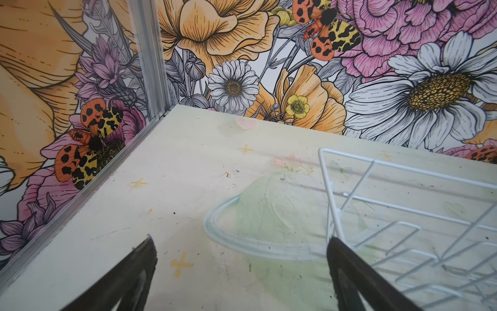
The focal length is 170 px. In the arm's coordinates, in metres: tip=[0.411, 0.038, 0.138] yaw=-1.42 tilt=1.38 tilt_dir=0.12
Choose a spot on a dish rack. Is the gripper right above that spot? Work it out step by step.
Dish rack: at (449, 281)
Where the gripper would land: below the image
Gap right in the image ≈ 0.277 m
Gap up in the image ≈ 0.032 m
Image right, in the arm's axes = (cos(yaw), sin(yaw)) = (cos(-1.42), sin(-1.42)) = (0.150, -0.989)
Image up, in the arm's axes = (-sin(yaw), cos(yaw)) = (0.989, 0.150)
Move = gap right * image right + gap up * image up = 0.277 * (0.150, -0.989) + 0.032 * (0.989, 0.150) = (0.073, -0.269) m
Target = tip + move = (0.411, 0.038) + (0.073, -0.269) = (0.484, -0.231) m
Distance to move = sqrt(0.073^2 + (-0.269)^2) = 0.279 m
Lined up (within 0.02 m)? 0.279 >= 0.02, so no
